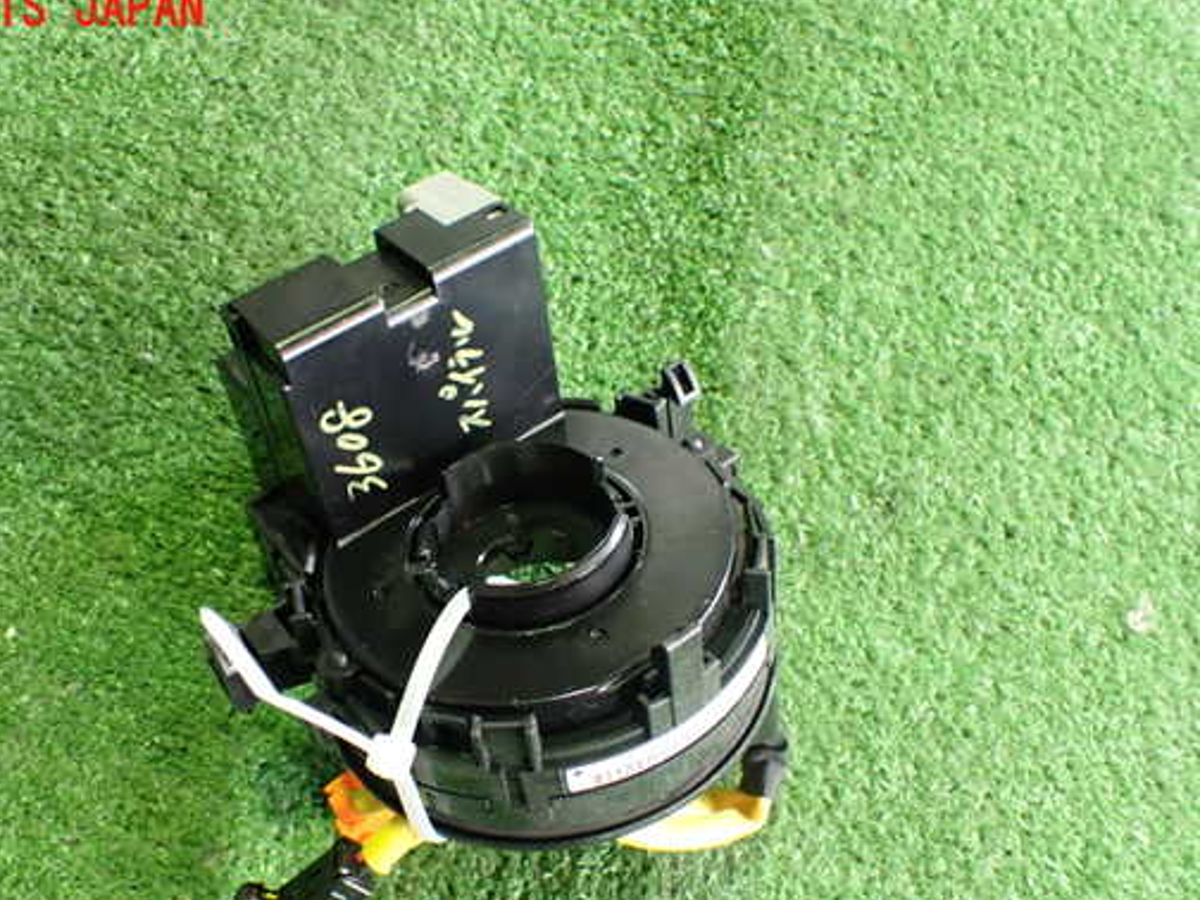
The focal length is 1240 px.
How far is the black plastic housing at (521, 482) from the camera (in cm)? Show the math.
Edge pixels: (466, 181), (471, 842)
Physical span ≈ 14.6 cm
Apparent span = √((471 - 466)² + (842 - 181)²) = 661 px
Depth = focal length · physical span / apparent span = 1240 · 14.6 / 661 = 27.4 cm
